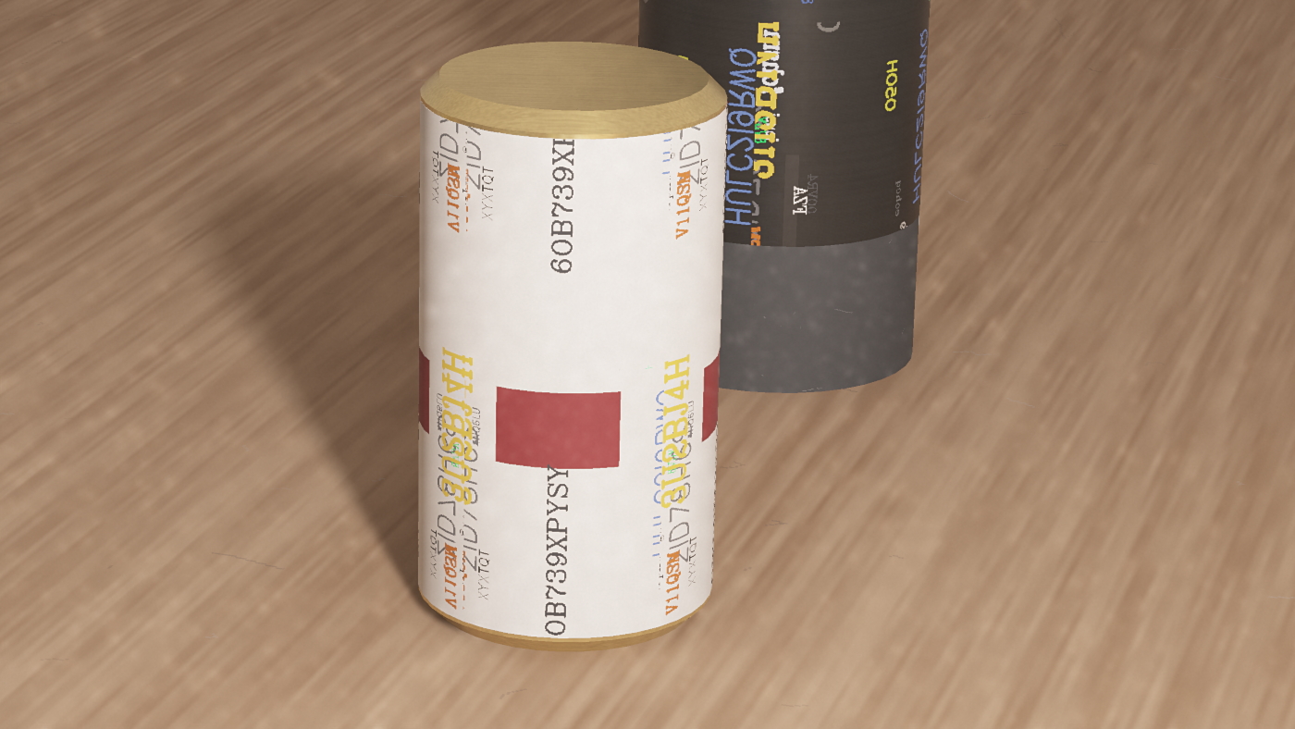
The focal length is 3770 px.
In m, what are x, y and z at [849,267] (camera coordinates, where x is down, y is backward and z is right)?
(-0.025, -0.978, 0.052)

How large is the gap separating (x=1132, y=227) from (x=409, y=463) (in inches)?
11.64

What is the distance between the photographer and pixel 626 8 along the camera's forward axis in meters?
1.38

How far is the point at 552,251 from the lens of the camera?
31.02 inches

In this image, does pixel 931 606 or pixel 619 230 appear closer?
pixel 619 230

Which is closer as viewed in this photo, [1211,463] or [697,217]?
[697,217]

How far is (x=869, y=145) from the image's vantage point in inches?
38.18

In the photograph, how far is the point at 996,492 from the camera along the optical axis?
92.0cm

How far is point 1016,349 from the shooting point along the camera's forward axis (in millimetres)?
1023

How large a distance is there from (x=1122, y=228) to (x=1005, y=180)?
2.23 inches

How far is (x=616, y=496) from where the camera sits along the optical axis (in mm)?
808

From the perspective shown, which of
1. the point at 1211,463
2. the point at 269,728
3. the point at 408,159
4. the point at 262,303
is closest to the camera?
the point at 269,728

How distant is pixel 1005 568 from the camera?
87.4 centimetres

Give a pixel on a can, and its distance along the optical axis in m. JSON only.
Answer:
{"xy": [569, 342], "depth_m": 0.794}

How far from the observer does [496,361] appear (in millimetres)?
799

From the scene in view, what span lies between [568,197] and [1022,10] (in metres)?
0.63

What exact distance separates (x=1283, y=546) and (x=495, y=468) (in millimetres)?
202

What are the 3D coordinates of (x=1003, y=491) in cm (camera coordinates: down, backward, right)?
(3.1, -92.0, 8.7)
